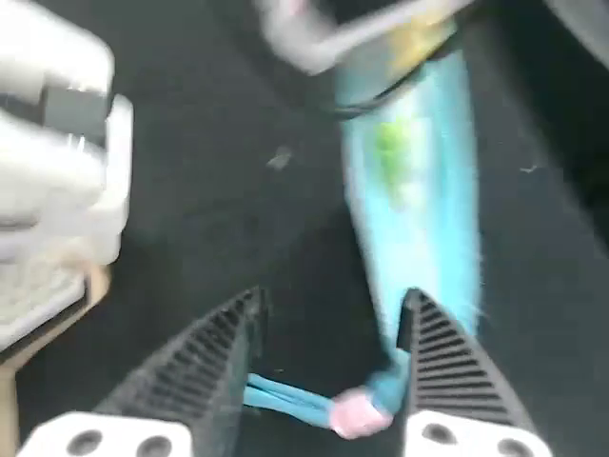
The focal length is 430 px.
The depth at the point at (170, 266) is 27.8 cm.
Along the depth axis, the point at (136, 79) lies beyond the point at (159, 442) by 24.7 cm.
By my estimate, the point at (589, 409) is 32.6 cm from the camera.
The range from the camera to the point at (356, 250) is 31.7 cm.
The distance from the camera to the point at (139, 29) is 33.7 cm.
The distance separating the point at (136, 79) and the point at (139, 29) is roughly 4.8 cm.
